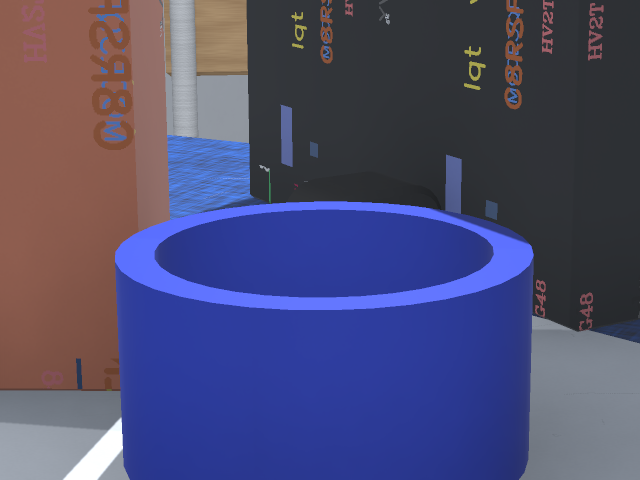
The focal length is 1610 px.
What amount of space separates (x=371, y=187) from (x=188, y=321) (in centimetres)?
16.8

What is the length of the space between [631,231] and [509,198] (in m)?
0.04

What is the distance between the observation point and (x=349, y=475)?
0.33 meters

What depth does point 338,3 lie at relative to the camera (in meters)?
0.55

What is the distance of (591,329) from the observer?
18.15 inches

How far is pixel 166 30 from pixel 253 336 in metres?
1.50

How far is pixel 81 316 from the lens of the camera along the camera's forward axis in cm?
40.8

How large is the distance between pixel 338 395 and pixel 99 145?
0.359 ft

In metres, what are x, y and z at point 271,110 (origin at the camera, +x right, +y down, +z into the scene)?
(-0.018, -0.048, 0.601)

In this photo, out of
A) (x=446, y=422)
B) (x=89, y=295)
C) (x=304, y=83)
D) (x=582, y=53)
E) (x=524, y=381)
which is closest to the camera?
(x=446, y=422)

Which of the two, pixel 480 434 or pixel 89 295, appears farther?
pixel 89 295

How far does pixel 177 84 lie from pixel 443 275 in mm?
1426

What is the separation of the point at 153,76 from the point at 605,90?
123 mm

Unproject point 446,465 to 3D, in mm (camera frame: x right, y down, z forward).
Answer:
(26, 47, 332)

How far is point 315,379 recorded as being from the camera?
1.051 ft

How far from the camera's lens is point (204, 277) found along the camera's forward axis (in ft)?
1.28

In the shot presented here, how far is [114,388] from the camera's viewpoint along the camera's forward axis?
1.352 feet

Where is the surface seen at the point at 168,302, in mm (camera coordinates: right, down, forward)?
(-31, 13, 329)

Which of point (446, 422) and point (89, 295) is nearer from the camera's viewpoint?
point (446, 422)

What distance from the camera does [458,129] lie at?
495 mm

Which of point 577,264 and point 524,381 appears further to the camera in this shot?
point 577,264

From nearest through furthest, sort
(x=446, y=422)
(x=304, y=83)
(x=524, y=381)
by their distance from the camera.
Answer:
(x=446, y=422)
(x=524, y=381)
(x=304, y=83)

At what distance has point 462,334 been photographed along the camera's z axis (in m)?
0.33
